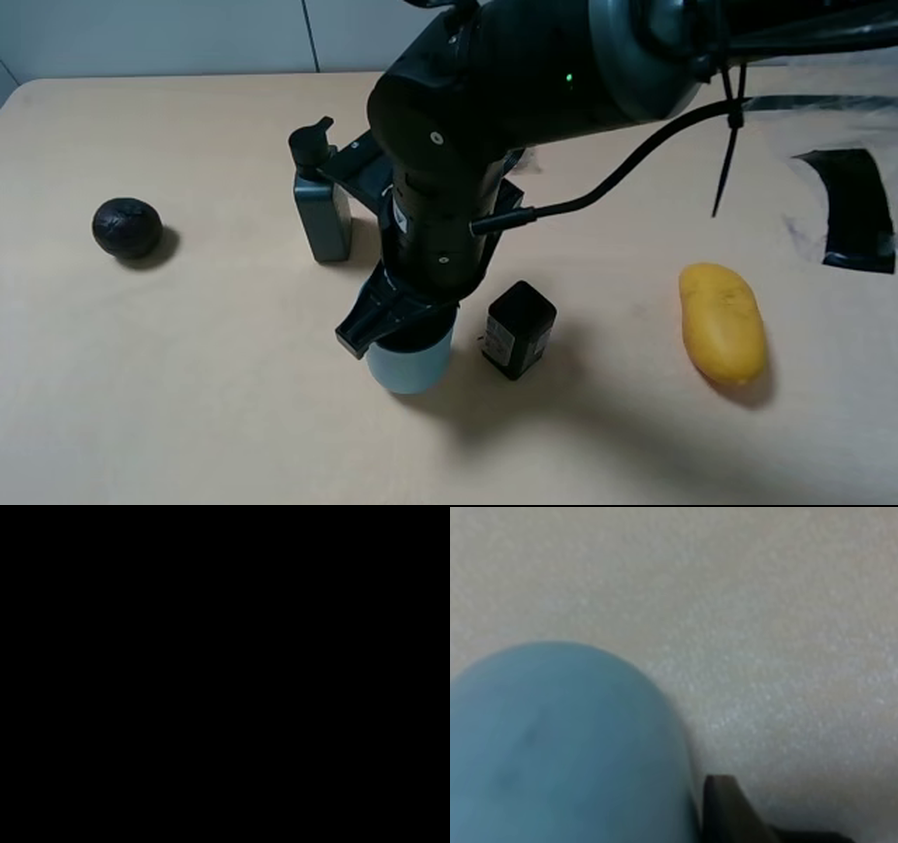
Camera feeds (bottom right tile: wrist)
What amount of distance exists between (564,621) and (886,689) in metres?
0.092

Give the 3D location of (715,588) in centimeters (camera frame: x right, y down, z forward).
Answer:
(1.1, -2.3, 15.9)

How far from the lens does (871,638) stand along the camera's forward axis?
0.165m

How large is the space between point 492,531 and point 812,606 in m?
0.087

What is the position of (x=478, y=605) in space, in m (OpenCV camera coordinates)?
(-0.051, -0.018, 0.155)

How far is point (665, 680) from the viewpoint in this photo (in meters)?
0.164

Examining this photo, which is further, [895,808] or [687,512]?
[895,808]

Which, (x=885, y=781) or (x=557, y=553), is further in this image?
(x=885, y=781)

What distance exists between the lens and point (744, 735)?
170mm

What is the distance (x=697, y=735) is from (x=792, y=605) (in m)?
0.045

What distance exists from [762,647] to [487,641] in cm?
7.5

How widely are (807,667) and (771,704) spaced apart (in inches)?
0.57

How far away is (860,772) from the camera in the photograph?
0.175 meters

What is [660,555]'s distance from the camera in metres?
0.155

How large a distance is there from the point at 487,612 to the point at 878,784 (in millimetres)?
122

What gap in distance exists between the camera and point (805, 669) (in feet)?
0.545

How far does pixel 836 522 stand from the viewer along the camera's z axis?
6.17 inches

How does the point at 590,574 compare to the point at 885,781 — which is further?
the point at 885,781

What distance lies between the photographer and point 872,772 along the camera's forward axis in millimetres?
175

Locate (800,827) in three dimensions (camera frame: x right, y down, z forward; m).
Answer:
(0.038, 0.046, 0.178)

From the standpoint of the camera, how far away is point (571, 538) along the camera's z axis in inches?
6.02
